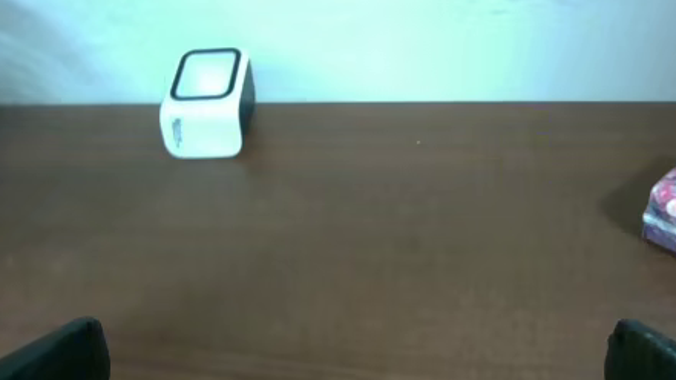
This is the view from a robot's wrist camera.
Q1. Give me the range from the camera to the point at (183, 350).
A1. About 36.6 cm.

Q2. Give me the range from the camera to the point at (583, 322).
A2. About 35.4 cm.

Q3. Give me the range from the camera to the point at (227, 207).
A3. About 49.9 cm.

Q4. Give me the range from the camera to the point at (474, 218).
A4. About 45.4 cm.

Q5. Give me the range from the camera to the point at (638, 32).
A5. About 55.2 cm.

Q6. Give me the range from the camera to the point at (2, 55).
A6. About 69.6 cm.

